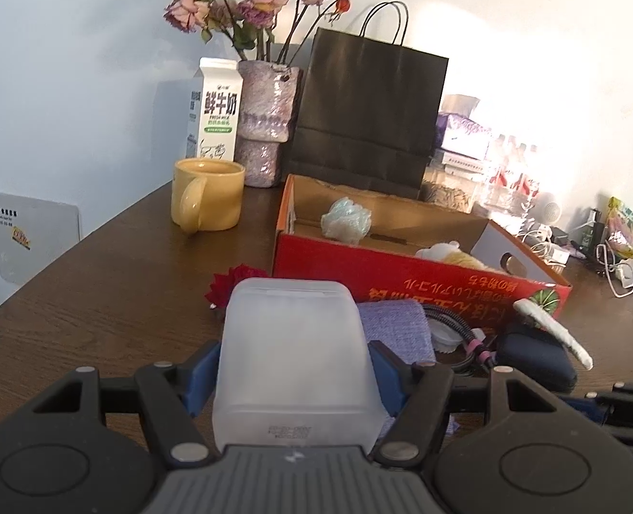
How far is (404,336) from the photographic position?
0.885 feet

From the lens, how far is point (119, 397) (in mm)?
83

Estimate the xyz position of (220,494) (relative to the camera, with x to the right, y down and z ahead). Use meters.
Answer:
(-0.015, 0.038, 0.046)

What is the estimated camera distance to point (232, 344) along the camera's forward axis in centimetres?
11.7

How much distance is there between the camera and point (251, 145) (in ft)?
2.125

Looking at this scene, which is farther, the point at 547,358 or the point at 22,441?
the point at 547,358

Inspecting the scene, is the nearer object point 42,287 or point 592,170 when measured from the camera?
point 42,287

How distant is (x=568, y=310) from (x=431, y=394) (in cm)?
52.0

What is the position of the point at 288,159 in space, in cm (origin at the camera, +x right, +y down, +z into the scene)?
(-5.3, -19.1, 68.1)

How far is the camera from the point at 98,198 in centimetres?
80.6

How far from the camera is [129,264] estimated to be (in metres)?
0.338

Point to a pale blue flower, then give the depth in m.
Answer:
[345,220], 0.464 m

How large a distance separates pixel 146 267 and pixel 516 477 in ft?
1.189

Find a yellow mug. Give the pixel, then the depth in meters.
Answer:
[206, 193], 0.420 meters

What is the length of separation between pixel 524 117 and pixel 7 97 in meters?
1.403

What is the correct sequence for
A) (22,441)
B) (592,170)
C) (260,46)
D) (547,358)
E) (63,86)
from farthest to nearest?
(592,170) > (63,86) > (260,46) > (547,358) > (22,441)

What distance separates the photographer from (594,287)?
588 millimetres

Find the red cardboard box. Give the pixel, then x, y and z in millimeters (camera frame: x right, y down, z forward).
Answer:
[393,275], at (69, 16, 313)

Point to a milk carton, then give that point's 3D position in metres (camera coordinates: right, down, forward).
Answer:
(216, 112), at (-0.169, -0.250, 0.565)

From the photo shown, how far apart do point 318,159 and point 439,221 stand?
258mm

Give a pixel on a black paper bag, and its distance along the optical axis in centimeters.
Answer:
(369, 117), 62.4 centimeters

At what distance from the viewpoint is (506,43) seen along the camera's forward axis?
63.1 centimetres

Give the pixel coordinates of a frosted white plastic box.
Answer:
(293, 361)
